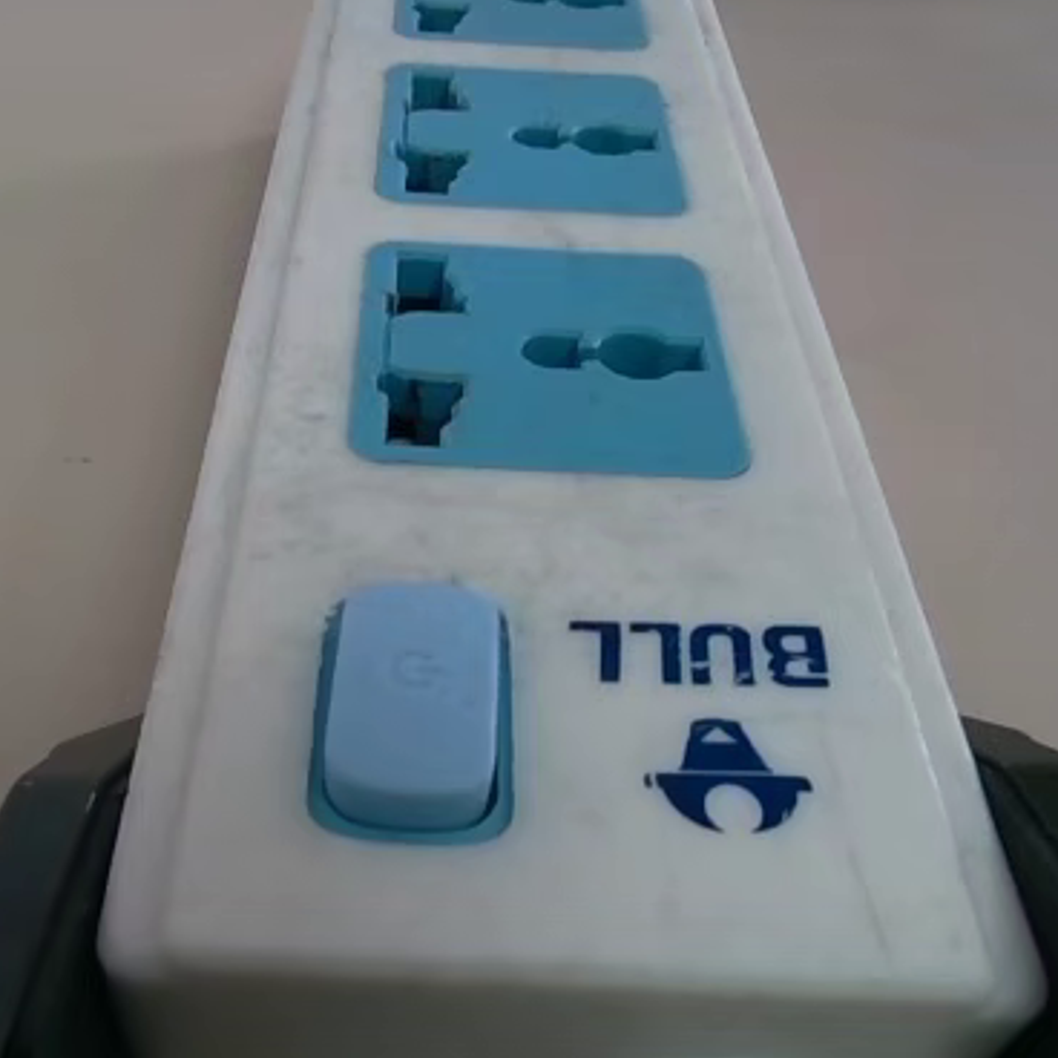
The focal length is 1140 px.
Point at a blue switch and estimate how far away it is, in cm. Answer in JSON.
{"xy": [415, 691], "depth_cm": 7.2}
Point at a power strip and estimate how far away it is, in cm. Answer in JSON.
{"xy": [556, 820], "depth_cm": 6.9}
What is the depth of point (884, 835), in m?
0.069
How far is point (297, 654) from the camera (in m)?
0.078
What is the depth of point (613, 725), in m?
0.074
